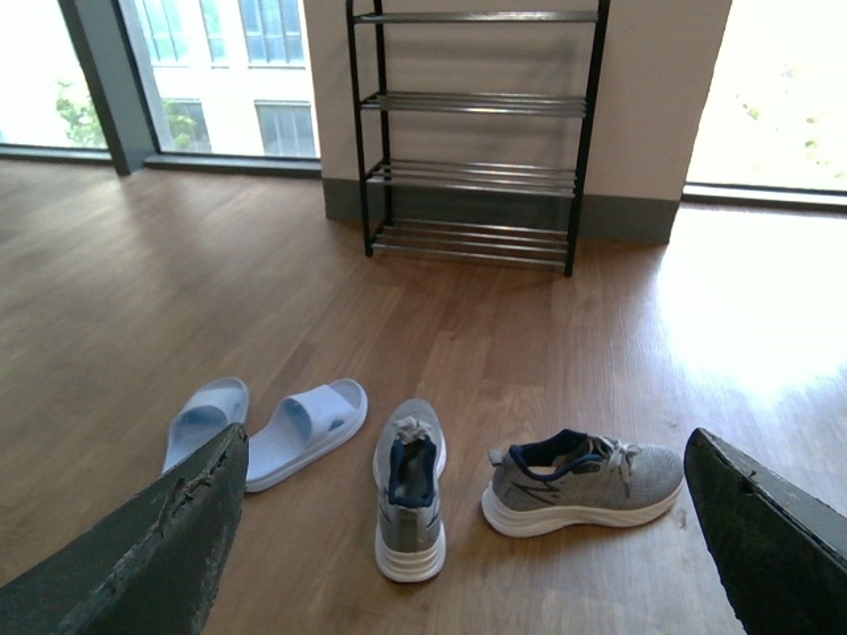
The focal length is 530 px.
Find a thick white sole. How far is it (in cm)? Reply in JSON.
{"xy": [401, 568], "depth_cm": 58.9}
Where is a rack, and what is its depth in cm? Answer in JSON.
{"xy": [483, 241], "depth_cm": 136.3}
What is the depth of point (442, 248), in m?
1.334
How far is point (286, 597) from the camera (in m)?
0.590
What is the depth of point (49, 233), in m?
1.418
